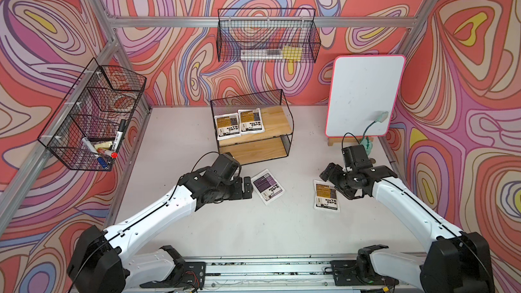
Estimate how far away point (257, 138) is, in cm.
89.9
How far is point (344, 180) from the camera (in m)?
0.730
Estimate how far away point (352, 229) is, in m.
0.853
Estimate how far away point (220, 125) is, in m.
0.920
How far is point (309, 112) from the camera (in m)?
1.265
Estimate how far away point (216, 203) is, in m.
0.677
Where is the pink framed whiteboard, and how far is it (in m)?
(358, 94), 0.963 m
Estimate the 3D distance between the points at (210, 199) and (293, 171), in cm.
48.9
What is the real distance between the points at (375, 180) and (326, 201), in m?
0.343
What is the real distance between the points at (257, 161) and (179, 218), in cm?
53.8
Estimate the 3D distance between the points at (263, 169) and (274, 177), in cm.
5.7
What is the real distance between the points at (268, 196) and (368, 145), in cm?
45.3
